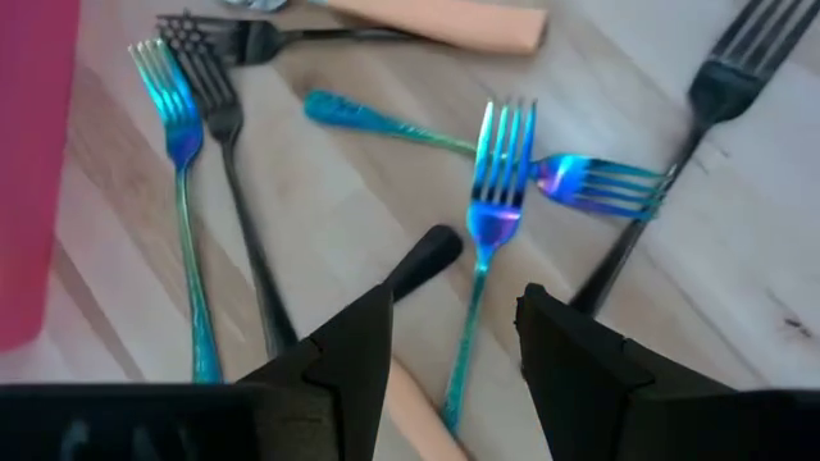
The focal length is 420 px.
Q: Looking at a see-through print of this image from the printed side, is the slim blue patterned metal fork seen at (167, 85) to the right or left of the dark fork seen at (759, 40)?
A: left
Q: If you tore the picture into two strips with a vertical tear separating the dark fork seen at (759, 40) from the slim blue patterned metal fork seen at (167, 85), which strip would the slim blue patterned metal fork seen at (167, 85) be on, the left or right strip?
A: left
